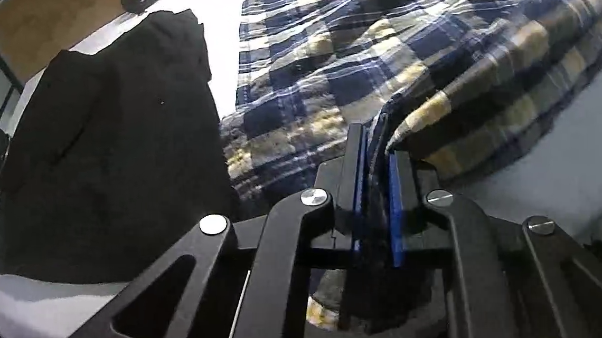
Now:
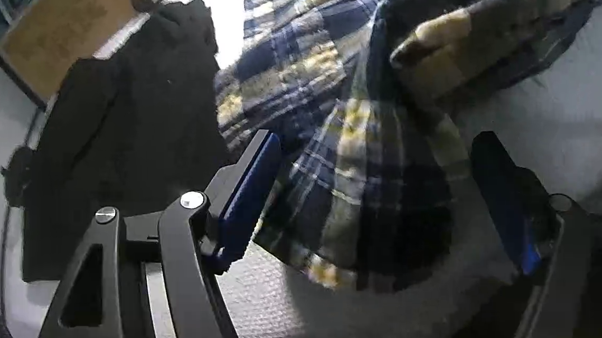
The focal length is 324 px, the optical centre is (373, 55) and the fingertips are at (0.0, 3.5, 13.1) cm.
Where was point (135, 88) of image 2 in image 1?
[123, 96]
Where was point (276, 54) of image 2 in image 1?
[283, 114]
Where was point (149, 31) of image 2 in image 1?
[140, 40]
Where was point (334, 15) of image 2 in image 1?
[338, 79]
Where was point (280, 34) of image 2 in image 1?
[287, 94]
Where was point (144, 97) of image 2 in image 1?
[132, 107]
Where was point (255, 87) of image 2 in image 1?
[264, 145]
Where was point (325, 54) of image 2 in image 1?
[331, 119]
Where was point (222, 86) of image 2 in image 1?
[230, 138]
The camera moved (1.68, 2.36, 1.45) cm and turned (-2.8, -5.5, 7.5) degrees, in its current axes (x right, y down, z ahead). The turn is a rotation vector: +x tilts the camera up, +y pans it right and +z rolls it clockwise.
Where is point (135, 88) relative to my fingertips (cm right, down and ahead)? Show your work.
In image 1: (123, 96)
Lens distortion: too large to triangulate
Estimated depth ≈ 21.5 cm
Right of the camera ≈ -19.8 cm
Down from the camera ≈ 2.7 cm
Offset = (right, down, depth) − fingertips = (-19.8, 2.7, 21.5) − (0.0, 3.5, 13.1) = (-19.8, -0.8, 8.4) cm
If I closed now, would that point be between the fingertips? no
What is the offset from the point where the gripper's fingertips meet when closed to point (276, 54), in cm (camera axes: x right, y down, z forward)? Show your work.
In image 1: (283, 114)
Lens distortion: too large to triangulate
Estimated depth ≈ 14.7 cm
Right of the camera ≈ -4.6 cm
Down from the camera ≈ -0.1 cm
Offset = (right, down, depth) − fingertips = (-4.6, -0.1, 14.7) − (0.0, 3.5, 13.1) = (-4.6, -3.6, 1.6) cm
If I closed now, would that point be between the fingertips? no
